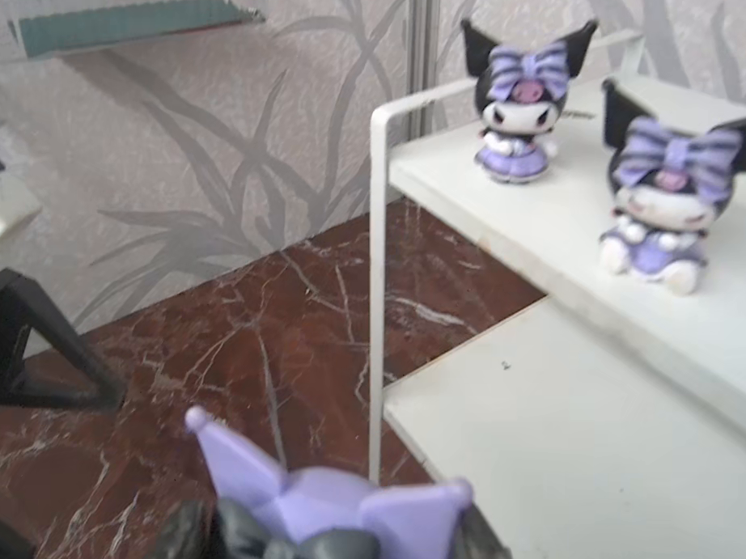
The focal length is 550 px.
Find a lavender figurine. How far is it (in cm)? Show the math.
Location: (522, 78)
Opposite edges: (528, 181), (529, 51)
Apparent size = √((529 − 528)² + (181 − 51)²) = 130 px
True size ≈ 5.4 cm
Depth = focal length × true size ÷ apparent size = 550 × 5.4 ÷ 130 = 22.8 cm
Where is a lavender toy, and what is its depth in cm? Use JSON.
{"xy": [332, 546], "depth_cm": 8.2}
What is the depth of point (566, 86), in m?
0.218
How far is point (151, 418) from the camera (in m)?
0.570
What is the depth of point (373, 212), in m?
0.297
